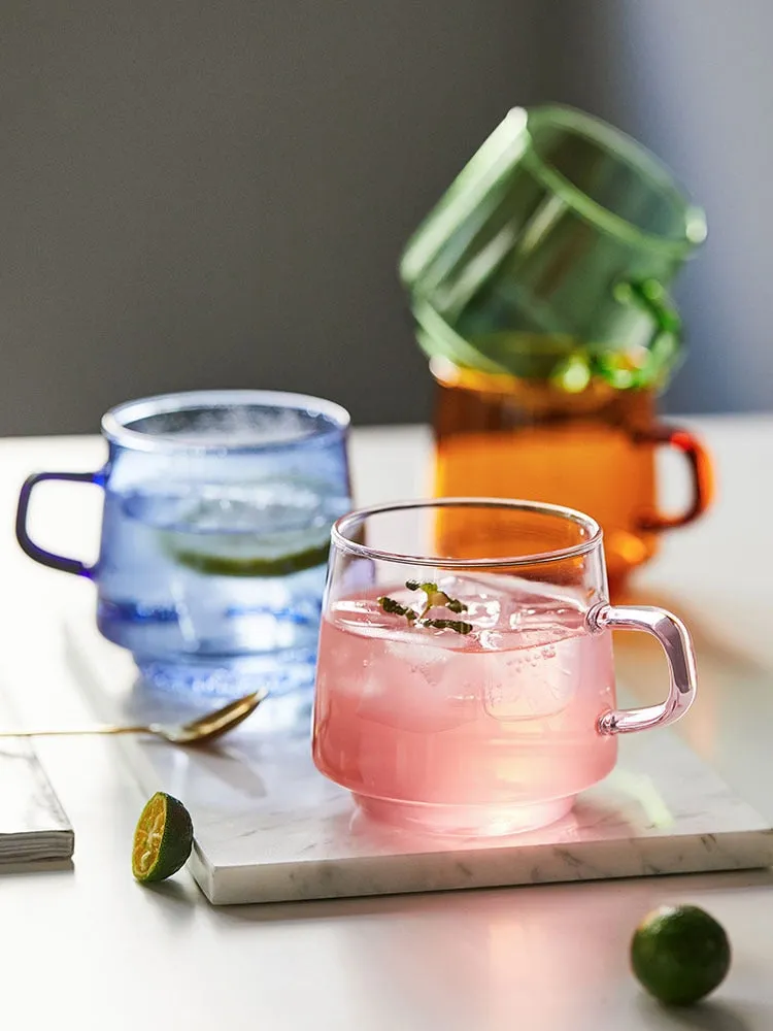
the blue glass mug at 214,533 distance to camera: 87cm
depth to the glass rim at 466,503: 82cm
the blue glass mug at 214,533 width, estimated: 10cm
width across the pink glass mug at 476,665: 11cm
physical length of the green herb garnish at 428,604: 3cm
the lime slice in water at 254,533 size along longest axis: 6cm
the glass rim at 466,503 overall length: 8cm
